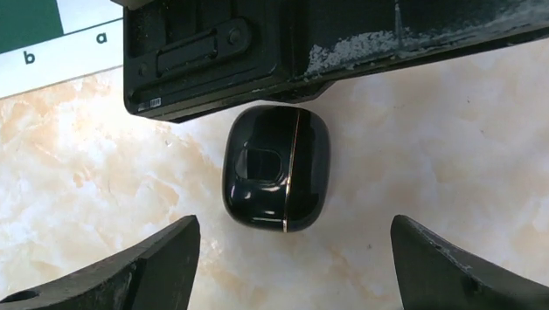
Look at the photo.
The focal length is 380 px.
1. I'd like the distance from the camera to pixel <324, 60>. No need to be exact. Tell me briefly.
Close to 3 inches.
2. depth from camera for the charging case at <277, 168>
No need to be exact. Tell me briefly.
6 inches.
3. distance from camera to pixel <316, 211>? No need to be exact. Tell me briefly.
6 inches or so.
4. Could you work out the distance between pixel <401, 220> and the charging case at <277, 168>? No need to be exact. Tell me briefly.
Looks like 2 inches.
